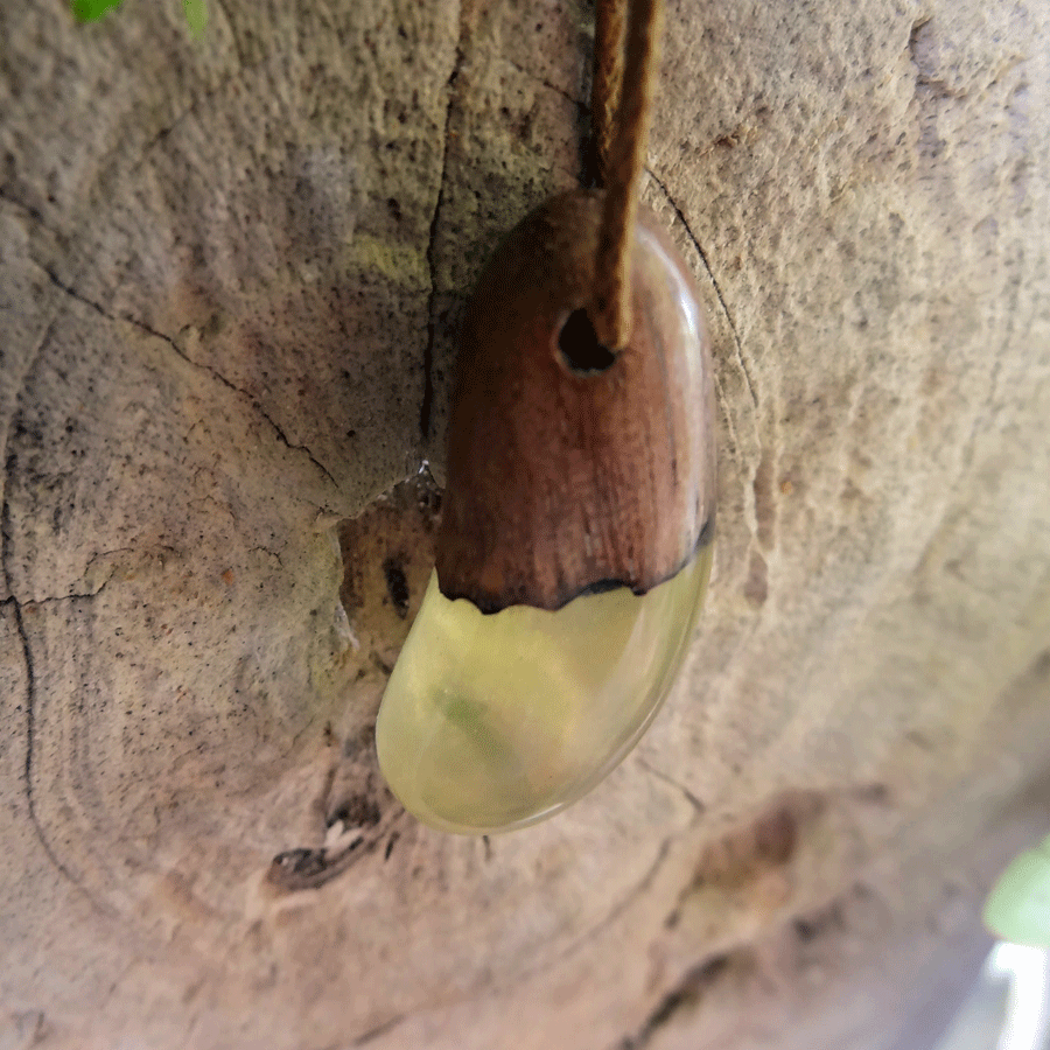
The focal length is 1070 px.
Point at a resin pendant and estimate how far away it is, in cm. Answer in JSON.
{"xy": [558, 536], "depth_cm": 7.1}
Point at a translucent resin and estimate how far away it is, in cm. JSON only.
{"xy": [527, 699], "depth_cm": 7.7}
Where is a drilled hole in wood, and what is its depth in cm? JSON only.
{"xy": [583, 345], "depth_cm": 6.9}
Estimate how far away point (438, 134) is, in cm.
7.7
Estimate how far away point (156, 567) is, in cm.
8.2
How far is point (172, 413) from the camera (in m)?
0.078
